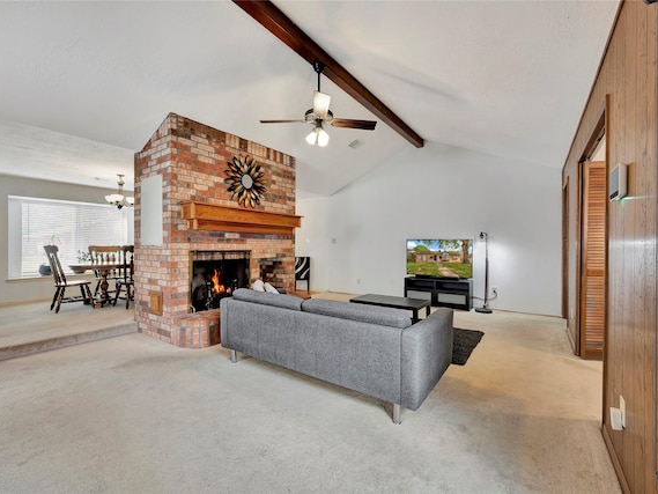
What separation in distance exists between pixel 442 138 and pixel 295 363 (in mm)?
4620

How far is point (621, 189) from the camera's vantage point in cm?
156

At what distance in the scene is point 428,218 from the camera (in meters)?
6.23

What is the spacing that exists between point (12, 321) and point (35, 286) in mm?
1996

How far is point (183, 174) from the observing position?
372 centimetres

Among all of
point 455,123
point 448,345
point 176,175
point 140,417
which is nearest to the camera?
point 140,417

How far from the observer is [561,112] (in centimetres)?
300

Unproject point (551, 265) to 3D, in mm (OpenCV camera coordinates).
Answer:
(3654, 303, 5137)

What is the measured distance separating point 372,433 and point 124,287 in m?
6.72

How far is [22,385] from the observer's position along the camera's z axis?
2534mm

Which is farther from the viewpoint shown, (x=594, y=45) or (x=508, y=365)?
(x=508, y=365)

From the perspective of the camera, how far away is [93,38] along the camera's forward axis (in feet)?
8.23

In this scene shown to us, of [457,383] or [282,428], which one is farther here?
[457,383]

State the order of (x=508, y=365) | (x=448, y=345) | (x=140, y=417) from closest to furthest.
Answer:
(x=140, y=417), (x=448, y=345), (x=508, y=365)

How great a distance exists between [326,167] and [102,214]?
16.6 ft

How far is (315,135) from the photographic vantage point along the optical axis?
10.6 feet

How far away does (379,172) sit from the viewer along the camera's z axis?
6.82m

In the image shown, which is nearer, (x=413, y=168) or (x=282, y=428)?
(x=282, y=428)

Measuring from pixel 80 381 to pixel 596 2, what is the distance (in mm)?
4380

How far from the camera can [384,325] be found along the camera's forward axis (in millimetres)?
2124

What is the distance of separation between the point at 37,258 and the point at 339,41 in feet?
22.0

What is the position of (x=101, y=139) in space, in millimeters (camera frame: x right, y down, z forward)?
(-2742, -1295, 3742)

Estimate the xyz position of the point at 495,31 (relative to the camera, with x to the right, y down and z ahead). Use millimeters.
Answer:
(1114, -1439, 2086)
